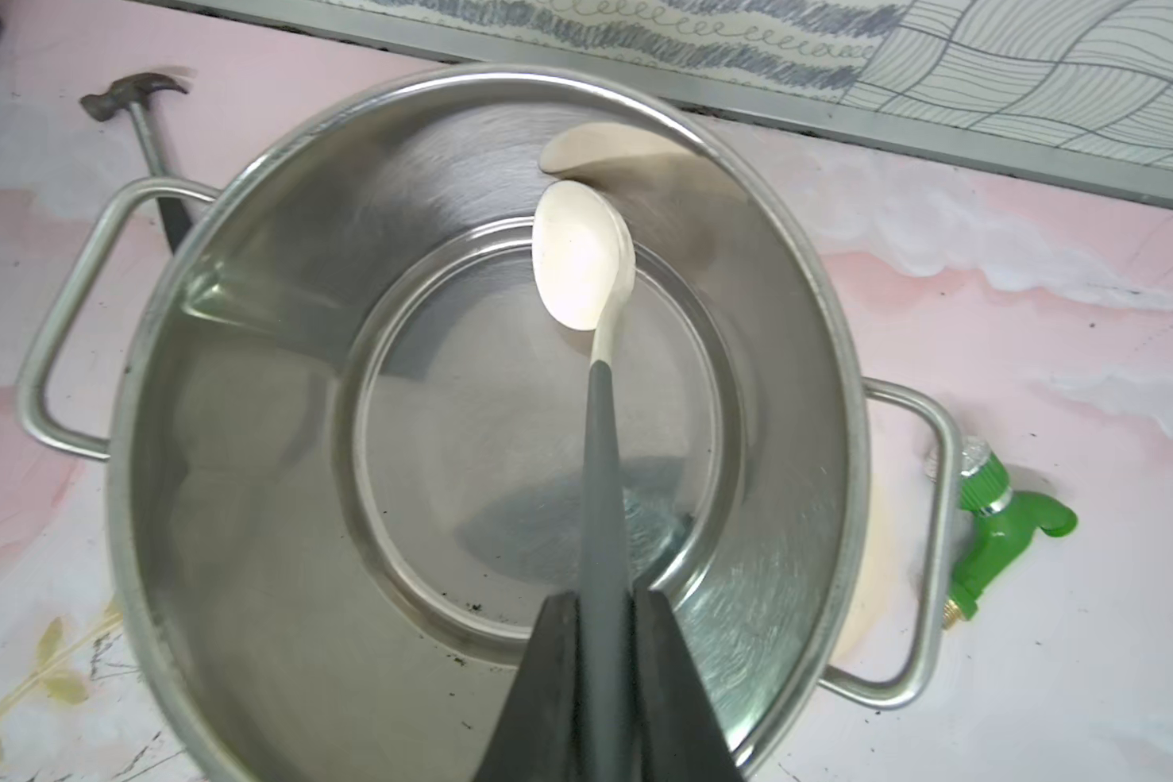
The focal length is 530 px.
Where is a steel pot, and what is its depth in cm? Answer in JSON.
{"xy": [349, 428], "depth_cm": 34.3}
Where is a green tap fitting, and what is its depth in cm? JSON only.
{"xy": [1011, 514], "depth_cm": 32.0}
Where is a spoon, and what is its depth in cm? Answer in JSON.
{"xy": [582, 242], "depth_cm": 29.5}
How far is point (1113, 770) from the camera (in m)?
0.316
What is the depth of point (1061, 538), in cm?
34.0
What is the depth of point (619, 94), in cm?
21.0
